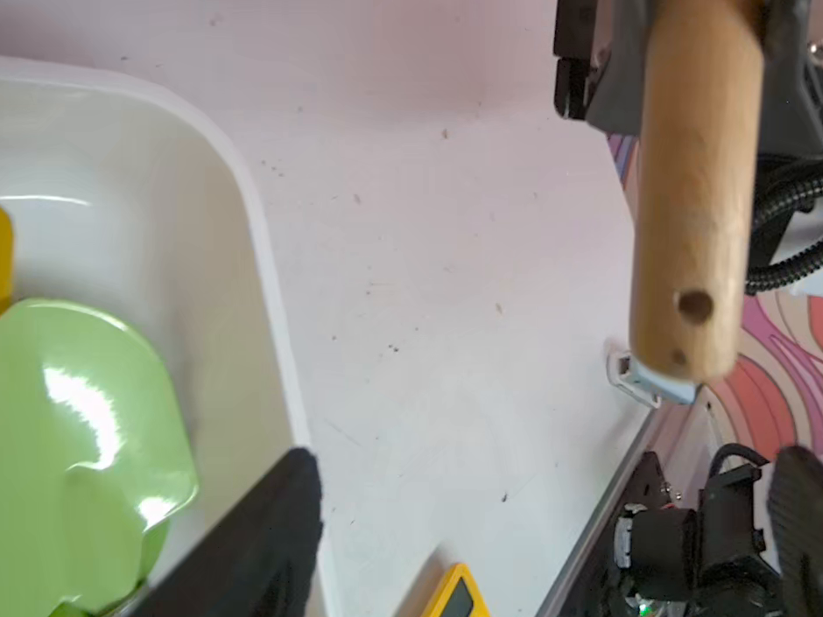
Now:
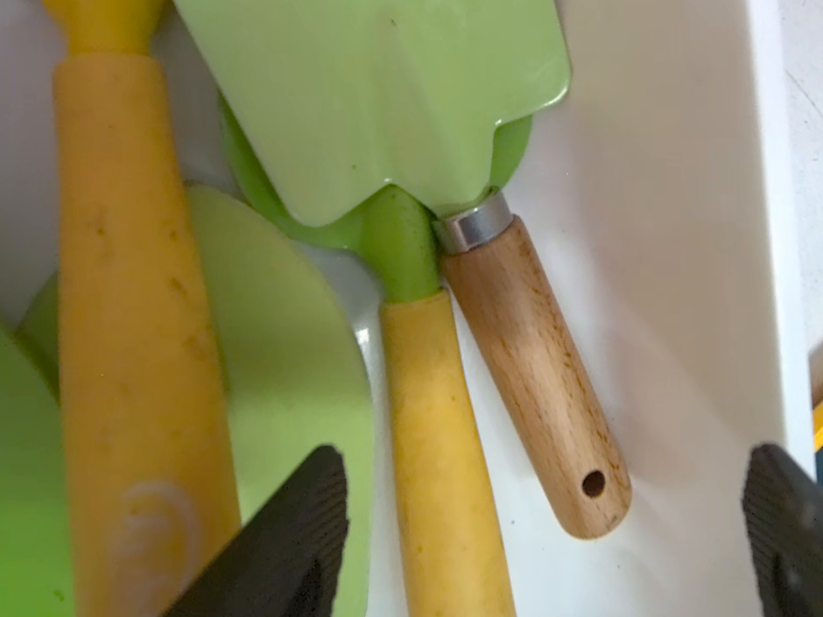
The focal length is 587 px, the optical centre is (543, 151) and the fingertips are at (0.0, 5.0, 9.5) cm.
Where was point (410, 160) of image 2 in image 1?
[79, 580]
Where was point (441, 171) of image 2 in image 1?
[101, 585]
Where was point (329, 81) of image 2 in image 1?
[25, 540]
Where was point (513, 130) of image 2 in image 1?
[156, 533]
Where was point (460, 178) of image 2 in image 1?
[115, 584]
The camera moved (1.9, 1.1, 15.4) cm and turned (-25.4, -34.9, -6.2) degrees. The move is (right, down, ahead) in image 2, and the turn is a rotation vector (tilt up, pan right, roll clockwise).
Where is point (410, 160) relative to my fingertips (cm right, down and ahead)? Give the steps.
In image 1: (79, 580)
Lens distortion: small
Corrected for the turn = (79, 580) rotated by (25.4, 34.9, 6.2) degrees = (523, 195)
Shift in x = 523 - 410 = 113 px
Pixels from centre = 523 - 543 = -20 px
Depth = (focal length · move right - pixels from centre · move ahead) / shift = (587 · 1.9 - (-20) · 15.4) / 113 = (1115.3 - (-308)) / 113 = 1423.3 / 113 = 12.6 cm
Right of the camera = (x - centre x) · depth / focal length = (410 - 543) · 12.6 / 587 = -2.9 cm
Down from the camera = (y - centre y) · depth / focal length = (160 - 151) · 12.6 / 587 = 0.2 cm
From the fingertips = (right, down, depth) - fingertips = (-2.9, 0.2, 12.6) - (0.0, 5.0, 9.5) = (-2.9, -4.8, 3.1) cm
If I closed now, would that point be between the fingertips? no
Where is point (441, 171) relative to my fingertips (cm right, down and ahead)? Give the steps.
In image 1: (101, 585)
Lens distortion: small
Corrected for the turn = (101, 585) rotated by (25.4, 34.9, 6.2) degrees = (536, 202)
Shift in x = 536 - 441 = 95 px
Pixels from centre = 536 - 543 = -7 px
Depth = (focal length · move right - pixels from centre · move ahead) / shift = (587 · 1.9 - (-7) · 15.4) / 95 = (1115.3 - (-107.8)) / 95 = 1223.1 / 95 = 12.9 cm
Right of the camera = (x - centre x) · depth / focal length = (441 - 543) · 12.9 / 587 = -2.2 cm
Down from the camera = (y - centre y) · depth / focal length = (171 - 151) · 12.9 / 587 = 0.4 cm
From the fingertips = (right, down, depth) - fingertips = (-2.2, 0.4, 12.9) - (0.0, 5.0, 9.5) = (-2.2, -4.6, 3.4) cm
If I closed now, would that point be between the fingertips? no
